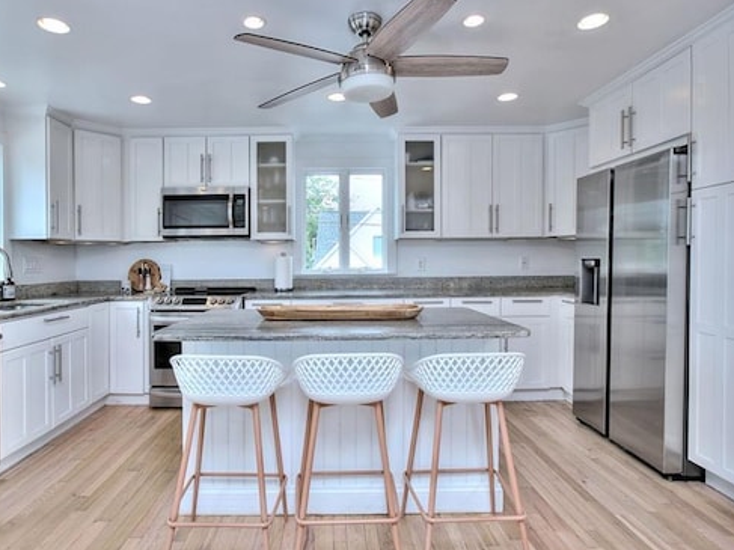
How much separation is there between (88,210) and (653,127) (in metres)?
4.10

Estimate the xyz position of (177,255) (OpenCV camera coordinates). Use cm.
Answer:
(-181, -19, 447)

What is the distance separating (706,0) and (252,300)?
326 centimetres

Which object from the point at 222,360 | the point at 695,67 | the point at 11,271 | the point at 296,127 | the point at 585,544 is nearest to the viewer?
the point at 222,360

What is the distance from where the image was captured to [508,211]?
4431 millimetres

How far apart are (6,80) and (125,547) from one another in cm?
292

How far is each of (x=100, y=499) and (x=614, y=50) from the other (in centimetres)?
362

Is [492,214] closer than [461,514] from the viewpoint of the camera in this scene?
No

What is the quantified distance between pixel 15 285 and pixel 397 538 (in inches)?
133

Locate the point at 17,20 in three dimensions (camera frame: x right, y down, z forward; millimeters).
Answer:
(-1698, -1237, 2231)

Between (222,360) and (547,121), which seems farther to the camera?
(547,121)

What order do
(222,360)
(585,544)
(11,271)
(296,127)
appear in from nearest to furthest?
(222,360)
(585,544)
(11,271)
(296,127)

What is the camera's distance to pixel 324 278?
181 inches

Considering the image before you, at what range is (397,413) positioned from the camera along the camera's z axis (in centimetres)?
228

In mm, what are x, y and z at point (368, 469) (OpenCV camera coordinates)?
(1, 907, 2263)

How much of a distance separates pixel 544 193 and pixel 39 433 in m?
4.26

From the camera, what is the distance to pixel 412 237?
437 centimetres

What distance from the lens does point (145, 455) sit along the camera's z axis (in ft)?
9.28

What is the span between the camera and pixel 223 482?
2.20 meters

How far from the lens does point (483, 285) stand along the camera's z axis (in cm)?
477

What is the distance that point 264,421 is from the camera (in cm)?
221

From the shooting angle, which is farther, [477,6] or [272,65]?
[272,65]

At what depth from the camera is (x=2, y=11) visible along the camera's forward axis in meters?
2.15
